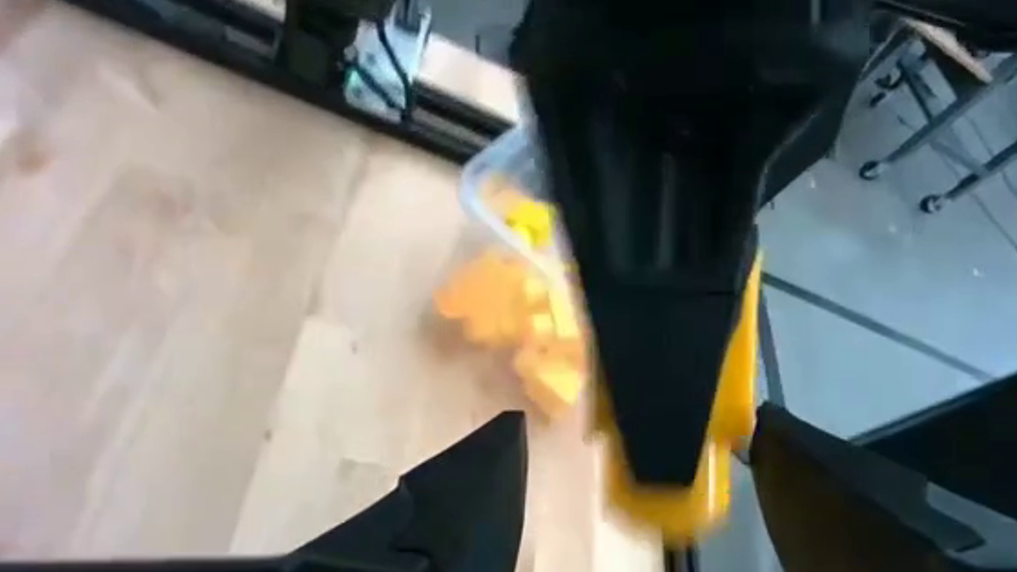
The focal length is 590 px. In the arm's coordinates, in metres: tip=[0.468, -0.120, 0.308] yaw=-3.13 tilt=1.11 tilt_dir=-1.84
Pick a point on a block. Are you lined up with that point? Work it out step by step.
Block: pixel (675, 507)
Where the gripper would land if lowered straight down: (637, 428)
Offset right in the picture: about 0.010 m
Offset up in the picture: about -0.012 m
Picture right, in the arm's axes = (cos(yaw), sin(yaw)) = (cos(-3.13), sin(-3.13)) = (-1.000, -0.012)
Picture up, in the arm's axes = (-sin(yaw), cos(yaw)) = (0.012, -1.000)
Move = offset right * picture right + offset up * picture up = 0.010 * (-1.000, -0.012) + (-0.012) * (0.012, -1.000) = (-0.010, 0.012) m
New position = tip + move = (0.468, -0.120) + (-0.010, 0.012) = (0.458, -0.108) m
Length of the move = sqrt((-0.010)^2 + 0.012^2) = 0.016 m
Lined up (within 0.02 m)? 0.016 < 0.02, so yes
